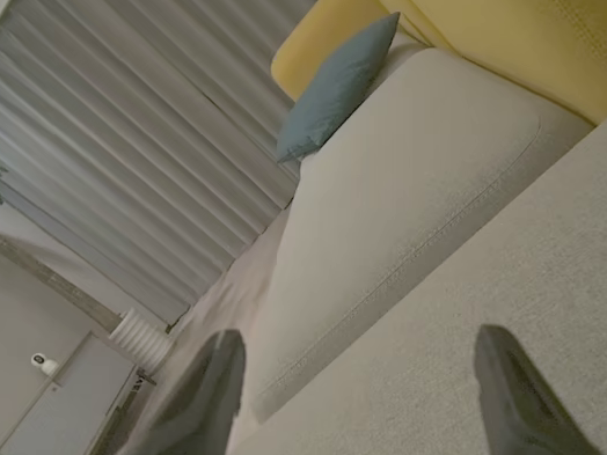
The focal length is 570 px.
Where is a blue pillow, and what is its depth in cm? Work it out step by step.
Pixel: (333, 96)
Opposite edges: (290, 160), (386, 17)
Apparent size = sqrt((386 - 290)**2 + (160 - 17)**2) = 172 px
Real size ~ 51.7 cm
Depth = focal length * real size / apparent size = 570 * 51.7 / 172 = 171.3 cm
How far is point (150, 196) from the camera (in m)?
3.959
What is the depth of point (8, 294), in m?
3.410
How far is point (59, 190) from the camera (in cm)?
394.3
